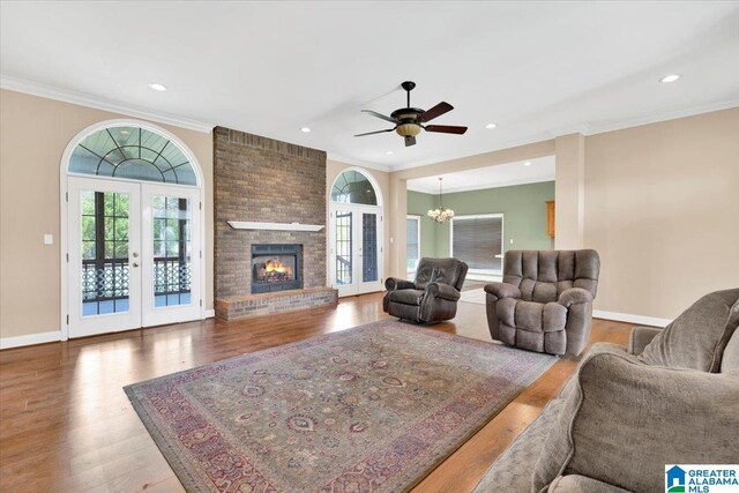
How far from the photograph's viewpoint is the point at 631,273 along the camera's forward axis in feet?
15.8

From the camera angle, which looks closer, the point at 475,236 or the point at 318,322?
the point at 318,322

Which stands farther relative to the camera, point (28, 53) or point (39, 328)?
point (39, 328)

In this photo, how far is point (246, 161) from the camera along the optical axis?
17.9 feet

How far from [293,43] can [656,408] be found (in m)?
3.32

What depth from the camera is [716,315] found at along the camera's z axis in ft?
4.70

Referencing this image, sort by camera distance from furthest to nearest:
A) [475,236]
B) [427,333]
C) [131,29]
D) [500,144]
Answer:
[475,236] > [500,144] > [427,333] > [131,29]

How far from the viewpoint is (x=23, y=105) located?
146 inches

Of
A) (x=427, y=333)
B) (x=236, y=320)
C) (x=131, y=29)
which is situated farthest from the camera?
(x=236, y=320)

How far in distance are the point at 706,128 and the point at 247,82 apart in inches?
221

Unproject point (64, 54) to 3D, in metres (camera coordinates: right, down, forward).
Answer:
(-2.80, -1.76, 3.11)

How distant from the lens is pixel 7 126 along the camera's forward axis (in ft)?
11.9

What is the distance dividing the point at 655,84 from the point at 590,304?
100 inches

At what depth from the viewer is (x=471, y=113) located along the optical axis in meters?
4.54

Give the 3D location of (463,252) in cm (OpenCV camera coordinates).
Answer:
(296, 18, 1066)

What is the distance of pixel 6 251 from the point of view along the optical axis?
3.64m

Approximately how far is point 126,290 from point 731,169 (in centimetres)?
773

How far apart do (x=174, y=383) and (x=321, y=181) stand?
4.46 metres

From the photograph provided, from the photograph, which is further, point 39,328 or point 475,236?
point 475,236

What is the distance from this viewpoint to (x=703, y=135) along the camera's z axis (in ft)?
14.1

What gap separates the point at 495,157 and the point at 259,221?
4258mm

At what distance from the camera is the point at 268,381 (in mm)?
2787

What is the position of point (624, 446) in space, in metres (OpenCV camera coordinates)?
(0.54, 0.42, 0.71)
